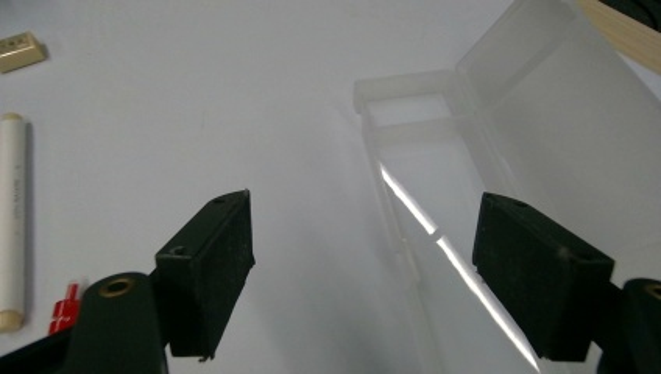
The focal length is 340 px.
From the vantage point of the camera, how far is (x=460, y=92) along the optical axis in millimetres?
253

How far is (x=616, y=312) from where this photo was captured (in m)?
0.064

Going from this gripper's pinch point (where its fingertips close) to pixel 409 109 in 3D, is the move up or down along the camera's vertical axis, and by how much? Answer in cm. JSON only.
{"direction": "up", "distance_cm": 6.2}

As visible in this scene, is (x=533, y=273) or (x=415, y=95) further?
(x=415, y=95)

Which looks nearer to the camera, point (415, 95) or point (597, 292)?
point (597, 292)

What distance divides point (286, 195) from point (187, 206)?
0.060 meters

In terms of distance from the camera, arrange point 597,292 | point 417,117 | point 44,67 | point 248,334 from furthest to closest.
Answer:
point 44,67 > point 417,117 > point 248,334 > point 597,292

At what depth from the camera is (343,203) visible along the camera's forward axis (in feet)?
0.682

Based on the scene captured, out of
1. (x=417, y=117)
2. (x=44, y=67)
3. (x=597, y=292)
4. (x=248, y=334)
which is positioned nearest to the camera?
(x=597, y=292)

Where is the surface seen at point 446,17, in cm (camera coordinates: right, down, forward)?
(10.3, -15.0, 29.9)

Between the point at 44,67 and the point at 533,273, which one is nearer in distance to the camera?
the point at 533,273

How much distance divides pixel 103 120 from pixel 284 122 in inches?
5.05

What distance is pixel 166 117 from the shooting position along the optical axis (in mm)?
240

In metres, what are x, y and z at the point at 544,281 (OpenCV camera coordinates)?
(0.046, 0.020, 0.073)

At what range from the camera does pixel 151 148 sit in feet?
0.744

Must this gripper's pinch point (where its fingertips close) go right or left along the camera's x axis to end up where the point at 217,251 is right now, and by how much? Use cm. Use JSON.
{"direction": "left", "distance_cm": 3.4}

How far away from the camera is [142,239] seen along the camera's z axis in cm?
19.5

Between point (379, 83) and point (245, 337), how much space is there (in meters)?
0.190

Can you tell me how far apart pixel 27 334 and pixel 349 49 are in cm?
27.4

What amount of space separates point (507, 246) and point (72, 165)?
0.253 meters

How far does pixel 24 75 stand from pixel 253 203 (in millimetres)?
218

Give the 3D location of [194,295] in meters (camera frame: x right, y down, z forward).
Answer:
(-0.027, 0.022, 0.067)

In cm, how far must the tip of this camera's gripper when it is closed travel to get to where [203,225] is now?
5.1

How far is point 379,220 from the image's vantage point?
20.3 cm

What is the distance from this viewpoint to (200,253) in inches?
2.68

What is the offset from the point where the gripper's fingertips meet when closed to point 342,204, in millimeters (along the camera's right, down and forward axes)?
(-1, 5, 95)

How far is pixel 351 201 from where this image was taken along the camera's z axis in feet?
0.684
